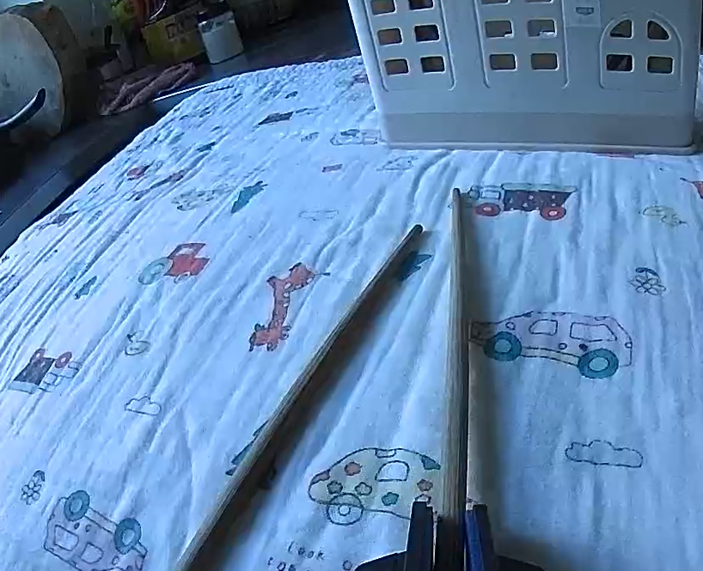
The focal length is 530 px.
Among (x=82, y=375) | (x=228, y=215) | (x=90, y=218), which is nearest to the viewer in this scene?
(x=82, y=375)

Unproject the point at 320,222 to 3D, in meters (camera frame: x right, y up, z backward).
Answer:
(-0.016, 0.032, -0.266)

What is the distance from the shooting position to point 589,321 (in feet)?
0.55

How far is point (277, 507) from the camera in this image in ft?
0.47

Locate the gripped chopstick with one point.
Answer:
[457,354]

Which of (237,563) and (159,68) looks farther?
(159,68)

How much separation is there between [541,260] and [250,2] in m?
1.00

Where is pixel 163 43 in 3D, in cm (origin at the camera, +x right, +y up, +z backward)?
(-36.4, 46.5, -88.3)

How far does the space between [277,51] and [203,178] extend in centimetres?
51.1

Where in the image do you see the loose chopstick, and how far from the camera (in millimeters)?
(267,434), 162 millimeters

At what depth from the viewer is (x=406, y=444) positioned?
0.15 m

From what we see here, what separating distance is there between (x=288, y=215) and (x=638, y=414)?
20.3 centimetres

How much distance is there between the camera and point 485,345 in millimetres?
171

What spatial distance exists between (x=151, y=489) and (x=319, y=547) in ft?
0.23

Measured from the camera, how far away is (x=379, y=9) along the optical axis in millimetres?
271

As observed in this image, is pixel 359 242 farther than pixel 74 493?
Yes

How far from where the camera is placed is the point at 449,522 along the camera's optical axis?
0.12 m

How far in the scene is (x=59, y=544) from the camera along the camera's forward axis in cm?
15.5

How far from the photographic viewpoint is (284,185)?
31.4 cm
